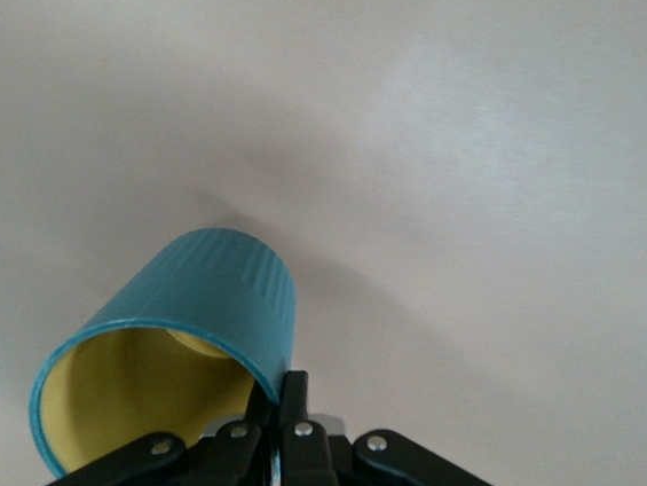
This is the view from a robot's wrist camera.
- How much distance separates the camera from the cup at pixel (x=171, y=347)? Answer in a sentence.
- From the look of it, the cup at pixel (x=171, y=347) is 0.226 metres from the camera.
- ok so the surface at (x=56, y=308) and the surface at (x=342, y=15), which one is further away from the camera in this shot
Answer in a sentence.
- Between the surface at (x=56, y=308) and the surface at (x=342, y=15), the object deeper in the scene is the surface at (x=56, y=308).
- What distance separates the surface at (x=388, y=433) from the camera? Answer in a sentence.
- From the lens, the surface at (x=388, y=433) is about 0.113 metres away.
- Can you tell how far the surface at (x=16, y=350) is from the camera? Answer in a sentence.
- Measured from the camera, the surface at (x=16, y=350) is 0.326 metres away.
- Can you tell if the surface at (x=265, y=38) is more than 0.1 metres away from the camera?
- Yes
